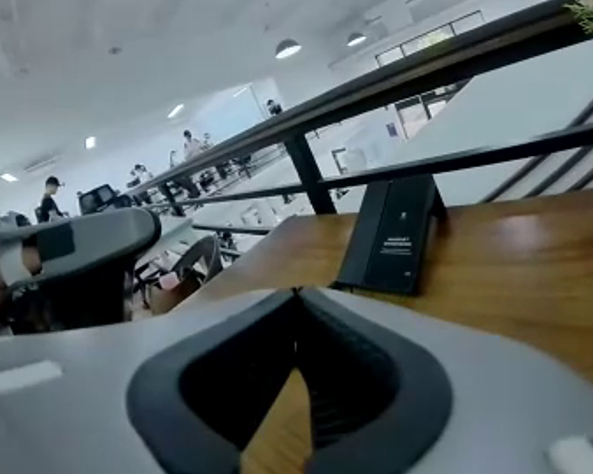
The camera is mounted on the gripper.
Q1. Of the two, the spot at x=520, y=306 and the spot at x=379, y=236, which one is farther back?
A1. spot at x=379, y=236

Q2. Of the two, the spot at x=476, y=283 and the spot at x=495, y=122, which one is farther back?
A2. spot at x=495, y=122

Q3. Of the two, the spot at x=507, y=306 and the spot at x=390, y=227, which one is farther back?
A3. spot at x=390, y=227

